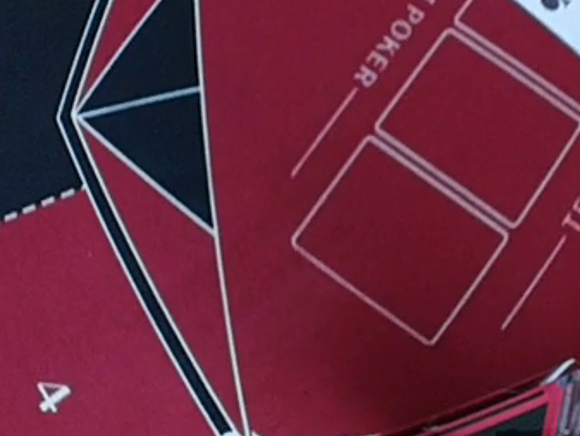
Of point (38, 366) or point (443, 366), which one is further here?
point (38, 366)

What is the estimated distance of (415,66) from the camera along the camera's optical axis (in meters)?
0.154

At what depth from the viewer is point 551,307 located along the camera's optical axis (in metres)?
0.142

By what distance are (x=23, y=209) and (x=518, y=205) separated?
0.478 ft

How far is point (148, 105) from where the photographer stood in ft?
0.551

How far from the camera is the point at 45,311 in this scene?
6.71 inches

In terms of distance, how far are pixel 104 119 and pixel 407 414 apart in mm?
119

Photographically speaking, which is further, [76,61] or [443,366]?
[76,61]

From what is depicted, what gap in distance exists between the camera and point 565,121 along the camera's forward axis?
0.144 m

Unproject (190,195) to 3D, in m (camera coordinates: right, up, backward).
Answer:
(-0.028, 0.006, -0.163)

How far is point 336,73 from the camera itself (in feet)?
0.517

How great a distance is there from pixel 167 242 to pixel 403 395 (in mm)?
76

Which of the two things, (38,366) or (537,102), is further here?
(38,366)

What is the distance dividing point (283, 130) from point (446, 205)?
0.158 ft

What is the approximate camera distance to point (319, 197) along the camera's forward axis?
0.512 ft

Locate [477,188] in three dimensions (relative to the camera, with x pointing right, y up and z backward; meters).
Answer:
(0.048, 0.007, -0.148)

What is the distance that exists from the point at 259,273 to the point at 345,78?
57mm

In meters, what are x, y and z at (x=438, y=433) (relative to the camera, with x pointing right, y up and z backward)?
(0.023, -0.035, -0.091)

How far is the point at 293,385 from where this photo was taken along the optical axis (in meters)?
0.154

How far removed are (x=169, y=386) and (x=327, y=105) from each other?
0.292 ft

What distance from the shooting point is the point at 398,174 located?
0.152m
